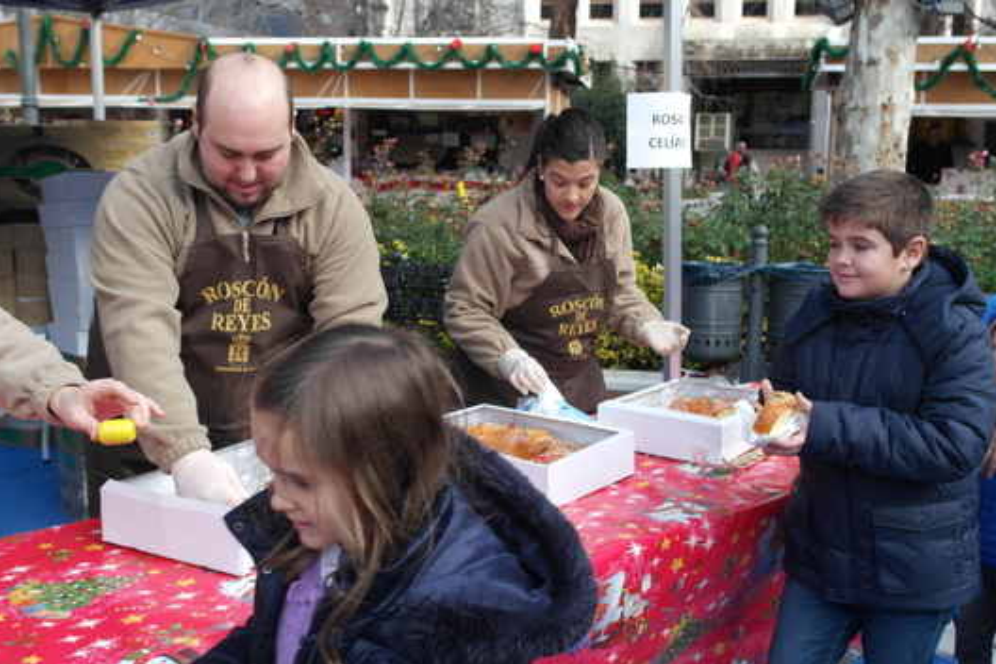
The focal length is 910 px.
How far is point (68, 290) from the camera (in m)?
4.039
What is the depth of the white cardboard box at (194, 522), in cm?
174.8
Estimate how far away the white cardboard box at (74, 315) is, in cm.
410.9
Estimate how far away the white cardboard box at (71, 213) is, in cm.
385.7
